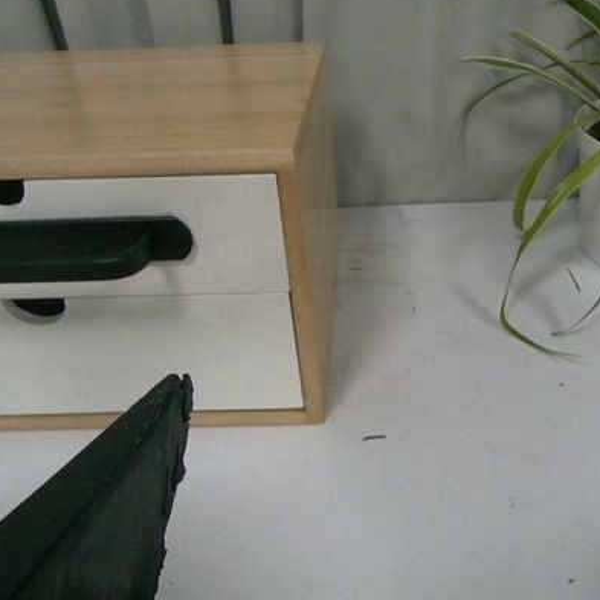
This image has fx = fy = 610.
Question: Determine if the end effector, advanced 9 cm along its pointing direction, would still be short of the drawer at (234, 234).
[A] No
[B] Yes
Answer: [B]

Question: What's the horizontal offset of the drawer at (234, 234) from the tool tip in this view?
[A] 8.2 cm to the left
[B] 8.2 cm to the right
Answer: [A]

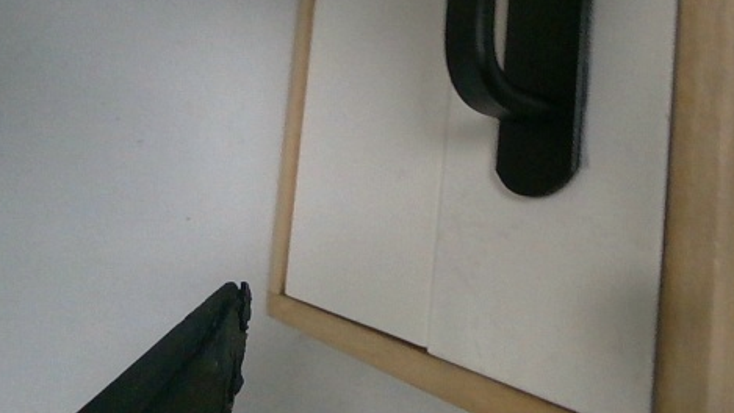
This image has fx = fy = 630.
Question: Determine if the end effector, advanced 21 cm along its pointing direction, would still be short of the handle at (542, 0).
[A] Yes
[B] No
Answer: [B]

Question: What's the horizontal offset of the handle at (542, 0) from the tool tip in this view?
[A] 2.3 cm to the left
[B] 2.3 cm to the right
Answer: [B]

